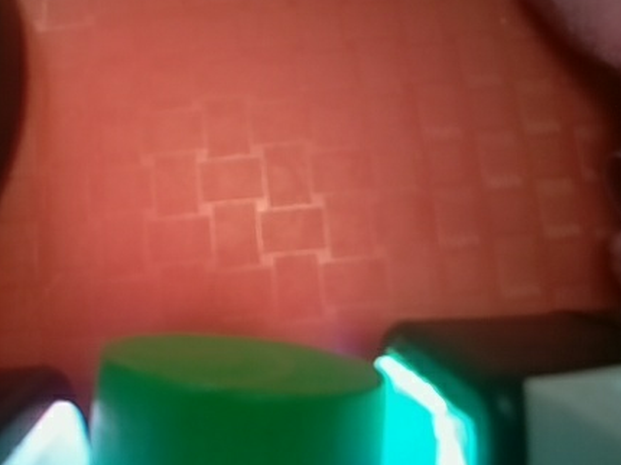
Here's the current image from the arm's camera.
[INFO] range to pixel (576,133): 3.2 in
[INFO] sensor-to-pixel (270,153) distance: 2.9 in
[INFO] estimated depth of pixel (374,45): 3.1 in
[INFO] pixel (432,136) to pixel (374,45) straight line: 0.7 in
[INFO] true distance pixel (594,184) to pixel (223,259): 2.4 in
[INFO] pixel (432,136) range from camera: 3.1 in
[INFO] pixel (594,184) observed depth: 3.2 in
